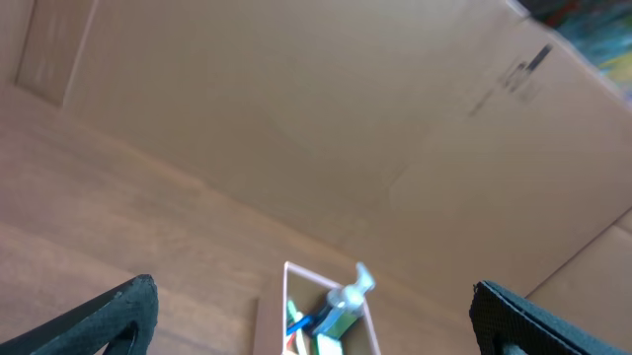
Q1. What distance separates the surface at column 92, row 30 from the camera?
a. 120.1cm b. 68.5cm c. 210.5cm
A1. b

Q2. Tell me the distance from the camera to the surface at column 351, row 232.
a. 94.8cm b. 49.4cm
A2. a

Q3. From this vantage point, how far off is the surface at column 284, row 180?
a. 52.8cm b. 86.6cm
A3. b

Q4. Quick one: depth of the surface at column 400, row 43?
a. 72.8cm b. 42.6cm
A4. a

